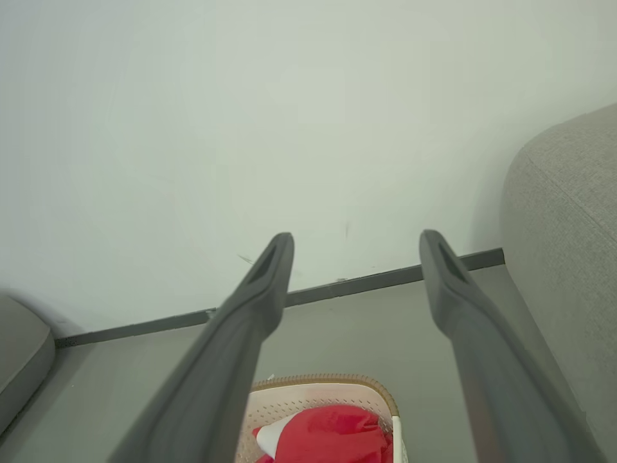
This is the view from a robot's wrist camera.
The depth of the surface at column 295, row 305 is 80.5cm.
From the viewpoint of this photo, the surface at column 69, row 249 is 83.1cm away.
From where the picture was taken, the surface at column 427, row 63 is about 44.4cm away.
